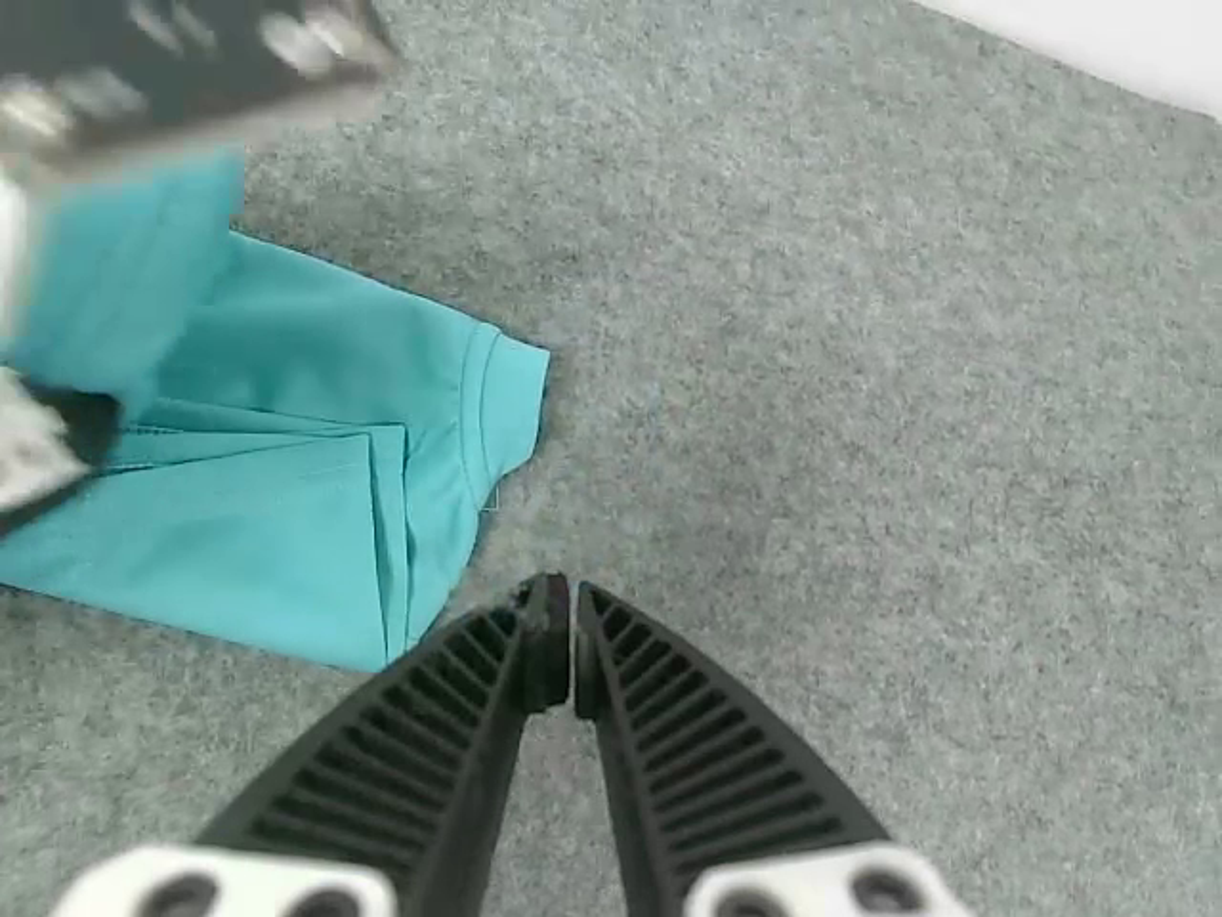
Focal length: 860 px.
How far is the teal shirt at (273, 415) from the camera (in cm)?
29.7
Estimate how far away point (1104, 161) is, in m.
0.470
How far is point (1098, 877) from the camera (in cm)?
37.0
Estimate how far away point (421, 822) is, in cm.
8.5
